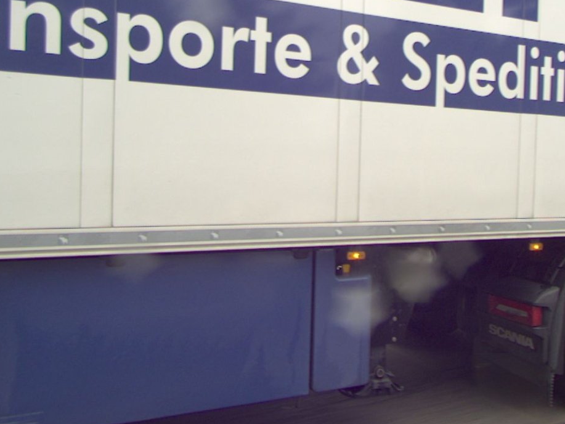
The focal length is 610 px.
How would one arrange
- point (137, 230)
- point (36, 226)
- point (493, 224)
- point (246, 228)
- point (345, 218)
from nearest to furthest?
point (36, 226)
point (137, 230)
point (246, 228)
point (345, 218)
point (493, 224)

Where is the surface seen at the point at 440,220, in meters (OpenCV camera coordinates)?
(0.86, 0.05, 3.27)

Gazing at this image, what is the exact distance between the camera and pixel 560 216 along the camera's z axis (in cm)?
363

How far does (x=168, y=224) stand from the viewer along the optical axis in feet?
8.78

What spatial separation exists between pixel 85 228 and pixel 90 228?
21 millimetres

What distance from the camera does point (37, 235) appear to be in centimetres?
242

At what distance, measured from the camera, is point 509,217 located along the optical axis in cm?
347

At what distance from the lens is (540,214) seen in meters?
3.57

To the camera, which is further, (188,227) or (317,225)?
(317,225)

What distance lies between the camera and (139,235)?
2.64 meters

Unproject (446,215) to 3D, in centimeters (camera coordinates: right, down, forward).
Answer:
(90, 1, 328)

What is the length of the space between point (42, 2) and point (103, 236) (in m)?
0.93

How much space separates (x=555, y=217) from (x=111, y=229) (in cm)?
258

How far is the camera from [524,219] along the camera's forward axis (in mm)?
3522

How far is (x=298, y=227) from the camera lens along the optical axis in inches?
115

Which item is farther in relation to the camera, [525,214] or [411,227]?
[525,214]

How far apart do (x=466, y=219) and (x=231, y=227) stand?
1.37 m

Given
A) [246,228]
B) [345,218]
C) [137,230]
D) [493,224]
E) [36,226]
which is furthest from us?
[493,224]

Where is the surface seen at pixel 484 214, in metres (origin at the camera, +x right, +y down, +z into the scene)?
(1.14, 0.01, 3.39)

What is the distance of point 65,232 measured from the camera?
2468 mm

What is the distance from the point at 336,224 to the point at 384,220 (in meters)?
0.28

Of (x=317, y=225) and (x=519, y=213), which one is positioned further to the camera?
(x=519, y=213)

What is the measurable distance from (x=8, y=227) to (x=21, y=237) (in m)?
0.06
